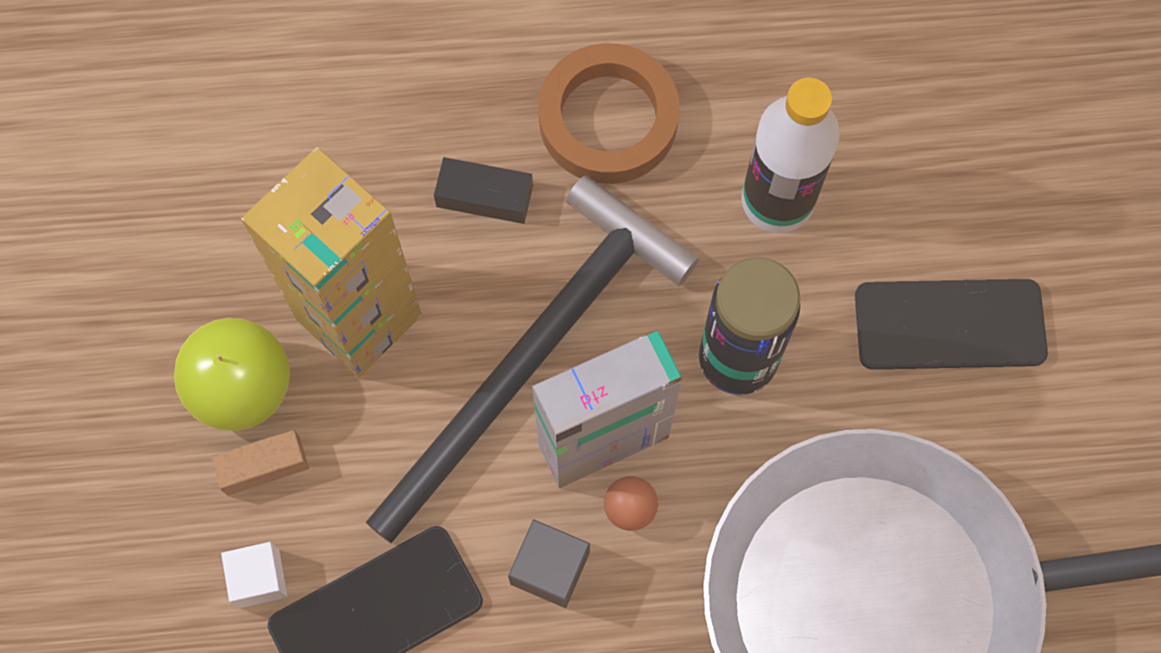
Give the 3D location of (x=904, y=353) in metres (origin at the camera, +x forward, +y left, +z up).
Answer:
(1.228, -0.246, -0.020)

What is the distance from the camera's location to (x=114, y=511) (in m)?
1.20

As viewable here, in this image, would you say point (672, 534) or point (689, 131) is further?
point (689, 131)

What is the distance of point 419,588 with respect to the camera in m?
1.18

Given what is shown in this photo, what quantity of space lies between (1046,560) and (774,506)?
20.3 cm

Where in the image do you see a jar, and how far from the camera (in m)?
[748, 325], 1.085 m

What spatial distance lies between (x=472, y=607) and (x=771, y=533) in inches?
8.88

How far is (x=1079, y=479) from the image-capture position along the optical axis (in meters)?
1.21

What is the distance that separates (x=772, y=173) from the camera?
3.829 ft

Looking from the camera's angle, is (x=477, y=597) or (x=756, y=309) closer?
(x=756, y=309)

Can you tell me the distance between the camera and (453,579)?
1177 millimetres

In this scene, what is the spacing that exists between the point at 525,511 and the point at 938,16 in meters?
0.53

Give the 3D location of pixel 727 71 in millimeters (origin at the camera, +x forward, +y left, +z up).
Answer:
(1308, -119, 206)

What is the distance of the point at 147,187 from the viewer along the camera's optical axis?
1.28m

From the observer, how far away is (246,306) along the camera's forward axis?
1248 millimetres

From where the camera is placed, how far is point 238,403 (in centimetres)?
115.8

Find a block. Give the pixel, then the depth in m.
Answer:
(549, 563), 1.144 m

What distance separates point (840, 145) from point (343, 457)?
1.511 feet
